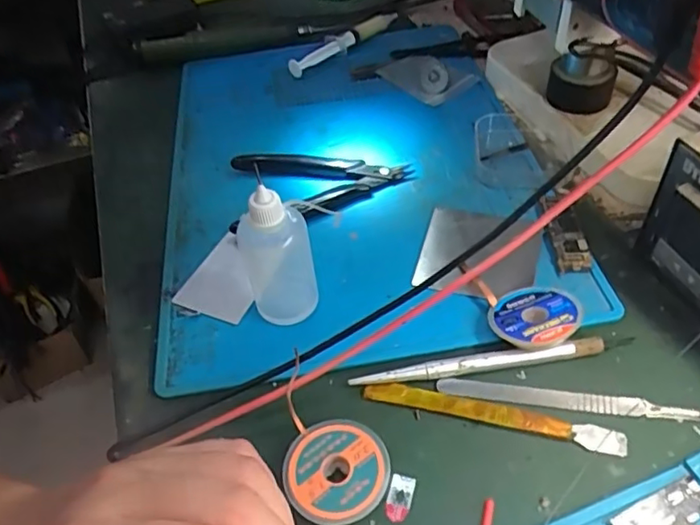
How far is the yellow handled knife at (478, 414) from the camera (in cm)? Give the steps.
Edge pixels: (367, 385), (628, 446)
Actual size across the view: about 12.7 cm
Apparent size = sqrt((628 - 367)^2 + (446 - 385)^2) = 268 px
Focal length: about 590 px
Depth = focal length * actual size / apparent size = 590 * 12.7 / 268 = 28.0 cm
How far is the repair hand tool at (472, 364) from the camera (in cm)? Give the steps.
Edge pixels: (347, 382), (633, 340)
Actual size across the view: about 14.6 cm
Apparent size = sqrt((633 - 347)^2 + (382 - 340)^2) = 289 px
Depth = focal length * actual size / apparent size = 590 * 14.6 / 289 = 29.8 cm
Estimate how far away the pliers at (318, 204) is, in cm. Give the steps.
Edge pixels: (231, 159), (409, 175)
Actual size across the view: about 12.0 cm
Apparent size = sqrt((409 - 231)^2 + (175 - 159)^2) = 179 px
Depth = focal length * actual size / apparent size = 590 * 12.0 / 179 = 39.6 cm
